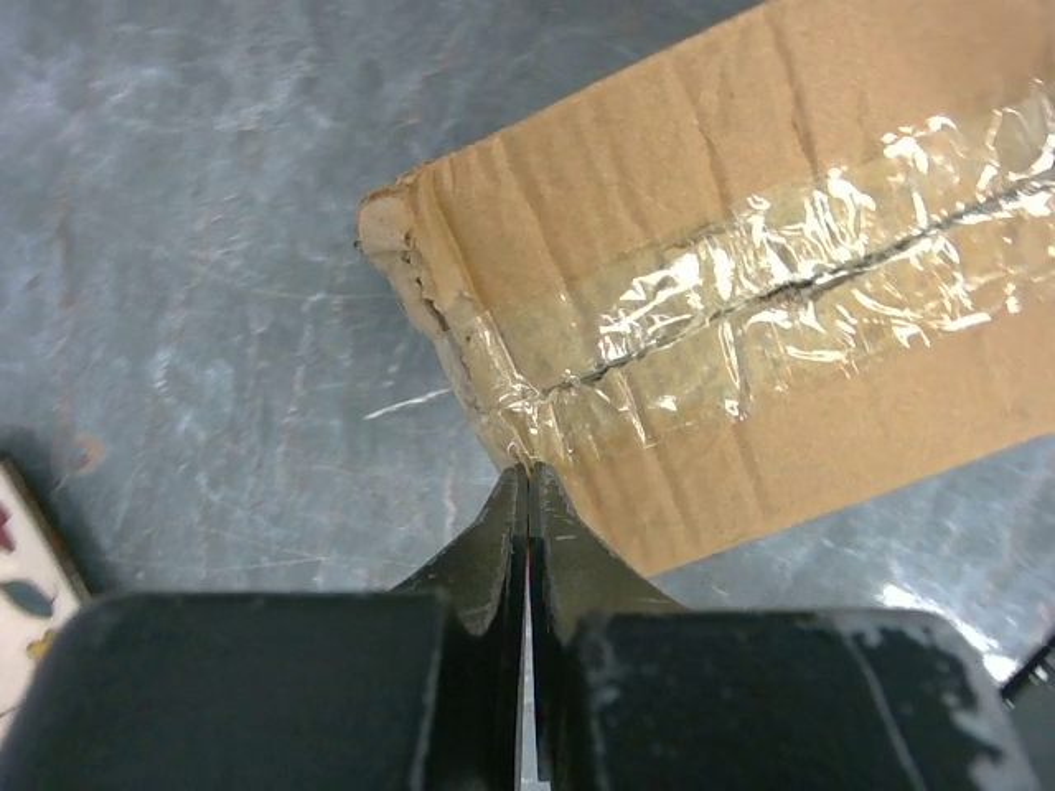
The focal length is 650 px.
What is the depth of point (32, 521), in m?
0.295
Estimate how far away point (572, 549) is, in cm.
9.4
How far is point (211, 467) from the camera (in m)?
0.303
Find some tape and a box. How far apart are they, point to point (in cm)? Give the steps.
Tape: at (775, 280), depth ≈ 13.2 cm
Box: at (742, 216), depth ≈ 13.1 cm
Difference in the image plane ≈ 1.5 cm
Depth difference = 13.2 - 13.1 = 0.1 cm
Straight-line distance = √(difference in the image plane² + depth difference²) = √(1.5² + 0.1²) = 1.5 cm
